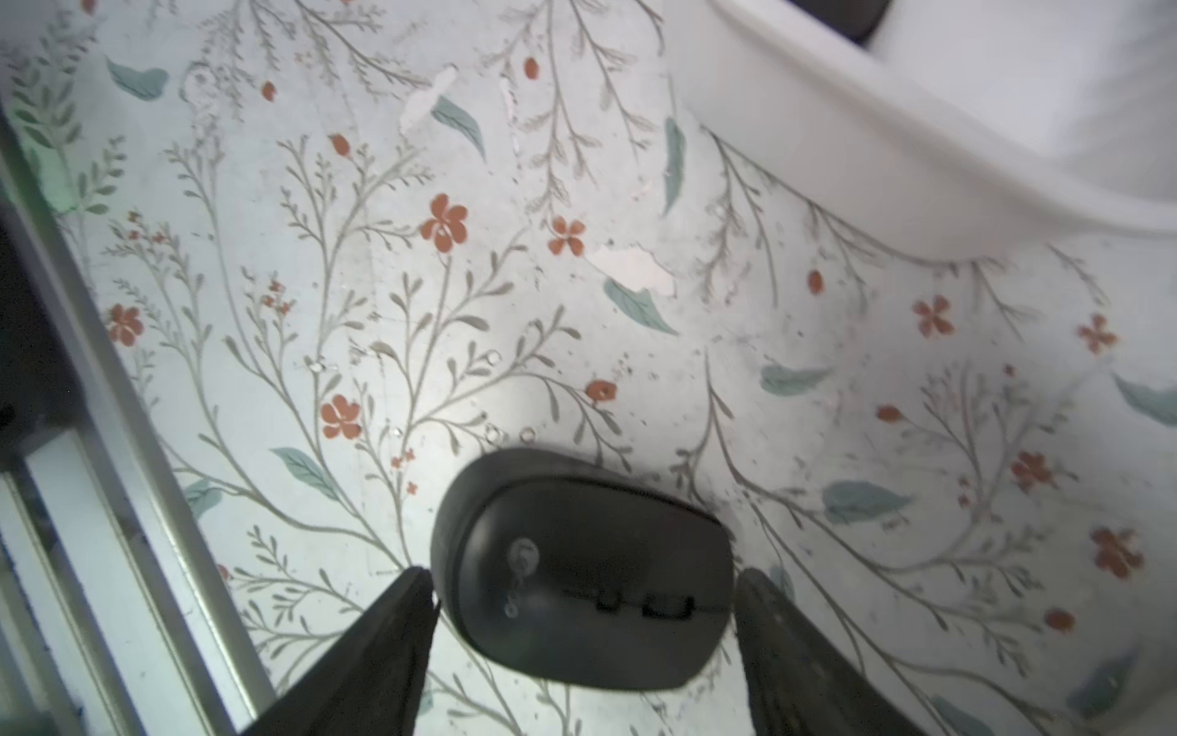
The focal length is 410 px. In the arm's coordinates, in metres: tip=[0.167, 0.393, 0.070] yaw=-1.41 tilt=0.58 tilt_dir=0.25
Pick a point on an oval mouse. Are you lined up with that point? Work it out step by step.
Oval mouse: pixel (574, 529)
Spot straight below the gripper: (590, 561)
Error right in the picture ≈ -0.005 m
Error up in the picture ≈ 0.008 m
Picture right, in the arm's axes = (cos(yaw), sin(yaw)) = (cos(-1.41), sin(-1.41)) = (0.160, -0.987)
Picture up, in the arm's axes = (-sin(yaw), cos(yaw)) = (0.987, 0.160)
Move = error right * picture right + error up * picture up = -0.005 * (0.160, -0.987) + 0.008 * (0.987, 0.160) = (0.007, 0.006) m
Goal = tip + move = (0.167, 0.393) + (0.007, 0.006) = (0.174, 0.399) m
Length of the move = sqrt(0.007^2 + 0.006^2) = 0.009 m
Lined up (within 0.02 m)? 0.009 < 0.02, so yes
